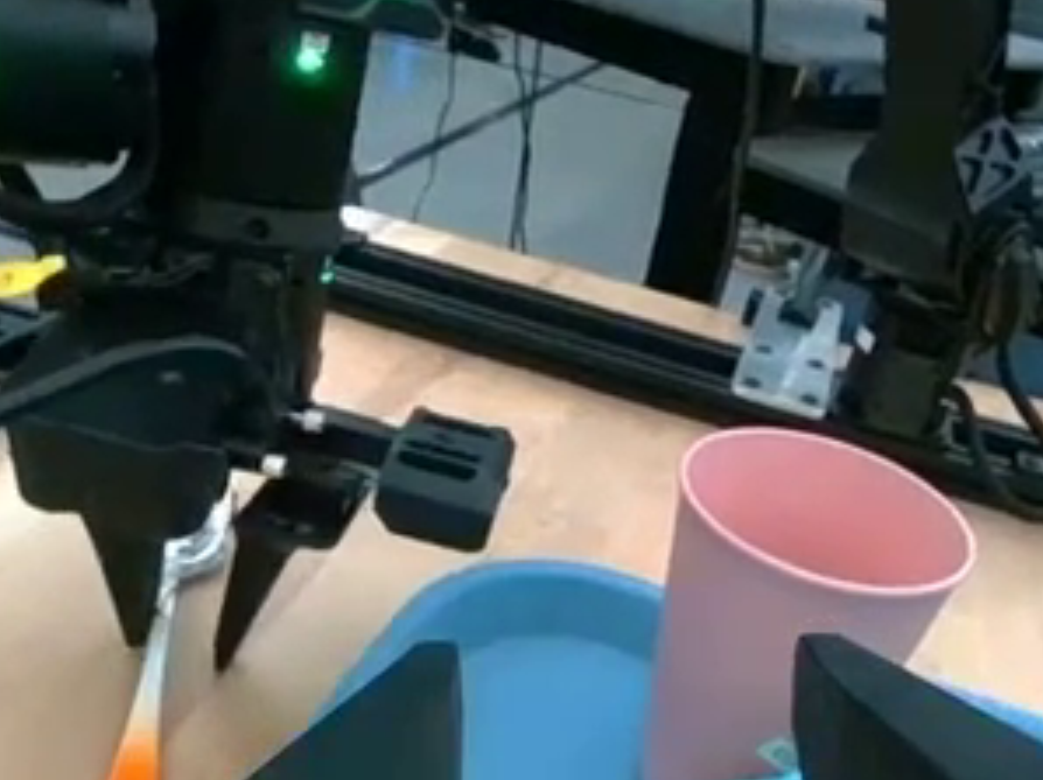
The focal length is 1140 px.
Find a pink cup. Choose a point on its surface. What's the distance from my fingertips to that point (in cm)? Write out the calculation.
Where the fingertips would meet: pixel (618, 676), depth ≈ 11.0 cm
Pink cup: pixel (778, 585), depth ≈ 28.7 cm
Ahead = object depth - fingertip depth = 28.7 - 11.0 = 17.7 cm
Right of the fingertips ≈ 5.7 cm
Down from the fingertips ≈ 0.8 cm
Straight-line distance = sqrt(ahead^2 + right^2 + down^2) = sqrt(17.7^2 + 5.7^2 + 0.8^2) = 18.6 cm
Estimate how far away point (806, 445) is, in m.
0.34
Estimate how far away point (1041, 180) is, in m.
0.84
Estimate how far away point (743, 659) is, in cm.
30.6
